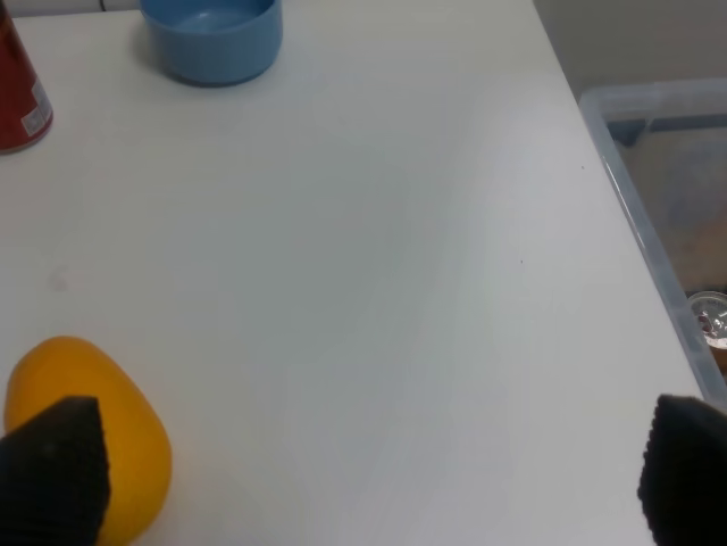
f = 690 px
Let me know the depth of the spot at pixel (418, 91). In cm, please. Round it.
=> Around 57 centimetres.
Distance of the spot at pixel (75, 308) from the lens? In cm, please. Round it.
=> It's 44 centimetres away.
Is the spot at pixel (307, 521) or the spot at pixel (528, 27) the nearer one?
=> The spot at pixel (307, 521), it seems.
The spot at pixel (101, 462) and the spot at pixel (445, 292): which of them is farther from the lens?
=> The spot at pixel (445, 292), by depth.
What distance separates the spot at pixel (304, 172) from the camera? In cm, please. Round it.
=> It's roughly 52 centimetres from the lens.
